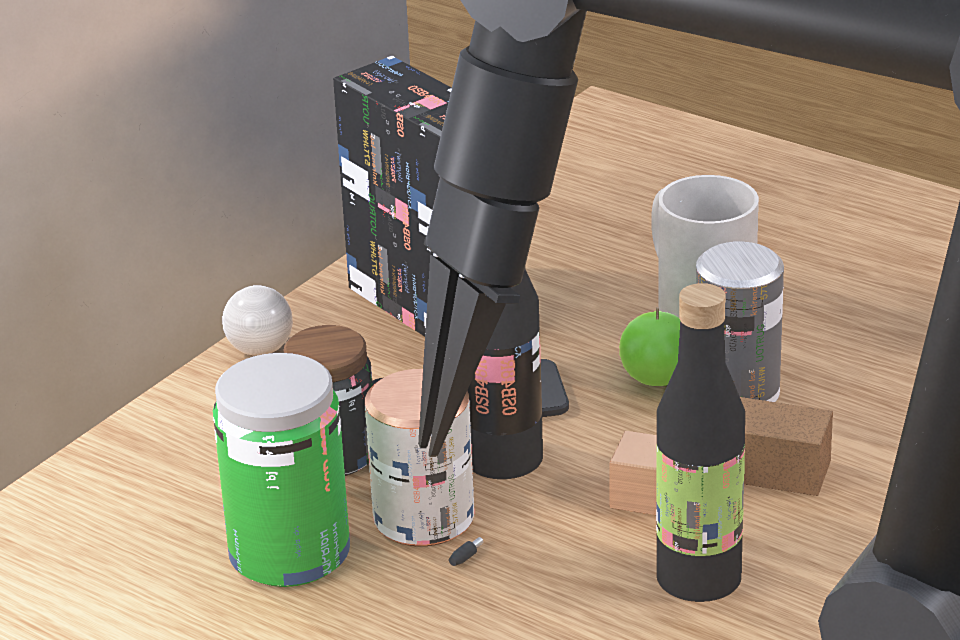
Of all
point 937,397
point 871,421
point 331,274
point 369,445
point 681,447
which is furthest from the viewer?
point 331,274

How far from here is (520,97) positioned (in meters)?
1.454

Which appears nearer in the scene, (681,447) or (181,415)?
(681,447)

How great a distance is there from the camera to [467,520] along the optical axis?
1.803m

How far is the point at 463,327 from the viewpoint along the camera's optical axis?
4.971ft

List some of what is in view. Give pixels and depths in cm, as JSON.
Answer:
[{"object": "jar", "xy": [281, 469], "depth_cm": 170.2}, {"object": "plug", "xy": [465, 552], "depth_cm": 177.4}]

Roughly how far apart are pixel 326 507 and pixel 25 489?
0.273m

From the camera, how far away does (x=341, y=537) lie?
1764 mm

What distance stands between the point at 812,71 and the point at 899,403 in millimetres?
2418

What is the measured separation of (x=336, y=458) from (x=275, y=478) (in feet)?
0.161

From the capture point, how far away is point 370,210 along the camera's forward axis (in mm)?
2033

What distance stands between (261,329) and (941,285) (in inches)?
32.25

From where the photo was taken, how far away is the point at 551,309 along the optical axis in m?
2.067

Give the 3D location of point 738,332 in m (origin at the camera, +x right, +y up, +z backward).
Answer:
(0.195, -0.009, -1.879)

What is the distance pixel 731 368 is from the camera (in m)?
1.897

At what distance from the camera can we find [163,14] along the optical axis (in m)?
2.228

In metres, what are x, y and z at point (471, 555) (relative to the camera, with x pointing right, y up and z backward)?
(-0.006, -0.168, -1.778)

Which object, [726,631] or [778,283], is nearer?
[726,631]
